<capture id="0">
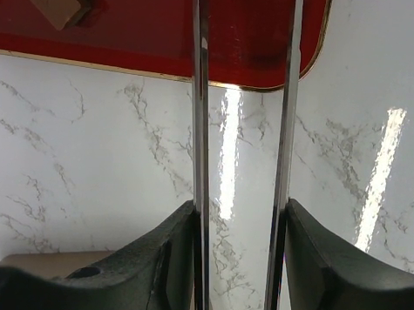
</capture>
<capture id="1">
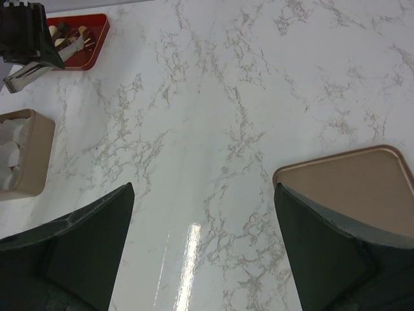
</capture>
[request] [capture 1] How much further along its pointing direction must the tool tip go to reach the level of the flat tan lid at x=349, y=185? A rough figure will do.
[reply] 13 cm forward.
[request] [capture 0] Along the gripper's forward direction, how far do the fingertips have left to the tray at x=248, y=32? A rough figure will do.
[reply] 10 cm ahead.
